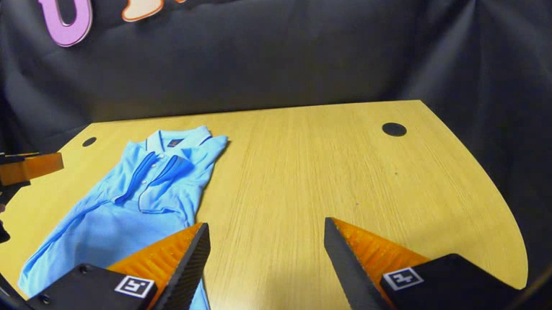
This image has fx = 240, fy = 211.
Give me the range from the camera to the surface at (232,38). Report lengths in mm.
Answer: Seen from the camera, the surface at (232,38) lies at a depth of 456 mm.
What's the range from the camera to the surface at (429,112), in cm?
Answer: Looking through the camera, the surface at (429,112) is about 47.1 cm away.
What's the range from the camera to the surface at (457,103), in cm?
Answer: The range from the camera to the surface at (457,103) is 56.5 cm.
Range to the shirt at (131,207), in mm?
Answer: The shirt at (131,207) is at a depth of 341 mm.
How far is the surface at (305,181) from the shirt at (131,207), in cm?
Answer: The real-world distance between the surface at (305,181) and the shirt at (131,207) is approximately 30.8 cm.
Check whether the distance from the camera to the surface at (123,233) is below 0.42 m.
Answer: yes
